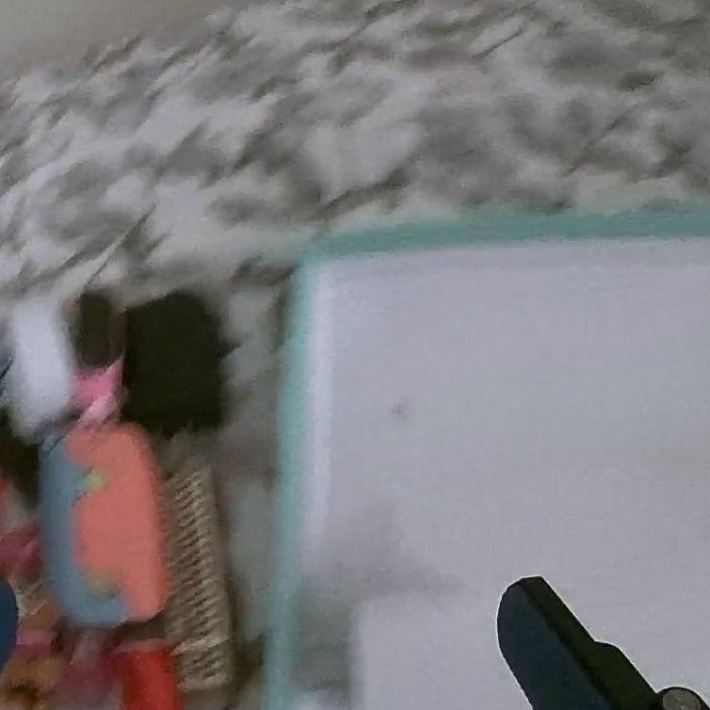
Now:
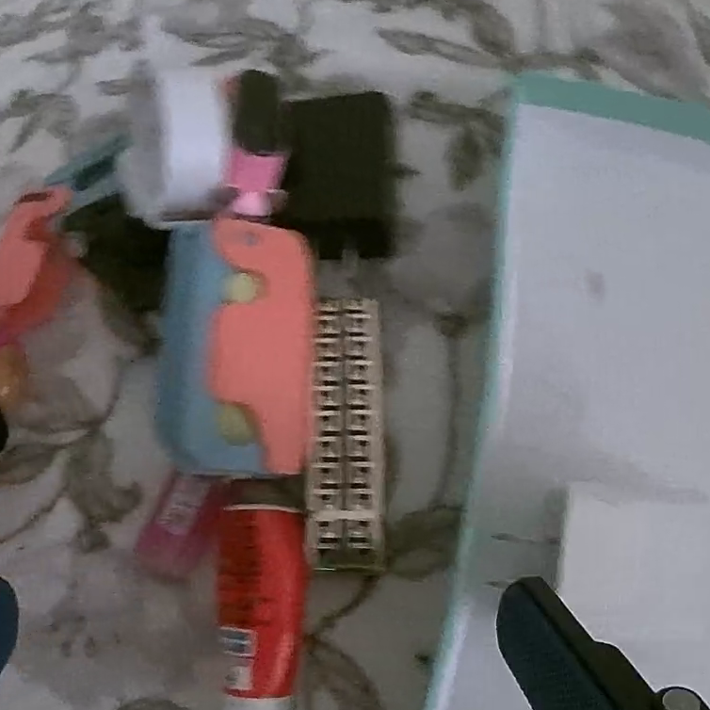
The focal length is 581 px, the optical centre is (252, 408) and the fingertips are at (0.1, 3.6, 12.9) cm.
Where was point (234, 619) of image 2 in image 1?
out of view
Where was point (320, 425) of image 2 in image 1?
[178, 574]
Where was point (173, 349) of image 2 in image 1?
[51, 539]
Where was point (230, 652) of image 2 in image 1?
out of view
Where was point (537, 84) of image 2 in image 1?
[323, 245]
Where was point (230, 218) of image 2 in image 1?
[79, 429]
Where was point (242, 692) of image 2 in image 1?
out of view
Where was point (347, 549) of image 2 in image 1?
[207, 669]
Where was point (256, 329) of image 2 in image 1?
[108, 512]
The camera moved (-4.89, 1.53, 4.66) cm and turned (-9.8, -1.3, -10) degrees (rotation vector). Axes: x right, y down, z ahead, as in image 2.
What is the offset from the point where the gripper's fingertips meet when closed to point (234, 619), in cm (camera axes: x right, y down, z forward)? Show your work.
Match in image 1: out of view, so can't triangulate
Depth by eye ≈ 14.5 cm
Right of the camera ≈ -0.5 cm
Down from the camera ≈ 5.5 cm
From the fingertips = (right, down, depth) - fingertips = (-0.5, 5.5, 14.5) - (0.1, 3.6, 12.9) = (-0.6, 1.9, 1.6) cm
Is that point where the fingertips would close? no
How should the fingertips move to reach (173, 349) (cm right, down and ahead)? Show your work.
Match in image 1: (51, 539)
Lens distortion: too large to triangulate
Depth by eye ≈ 14.7 cm
Right of the camera = (x - centre x) * depth / focal length = (173 - 252) * 14.7 / 581 = -2.0 cm
Down from the camera = (y - centre y) * depth / focal length = (349 - 408) * 14.7 / 581 = -1.5 cm
From the fingertips = (right, down, depth) - fingertips = (-2.0, -1.5, 14.7) - (0.1, 3.6, 12.9) = (-2.1, -5.1, 1.8) cm
Is that point where the fingertips would close? no
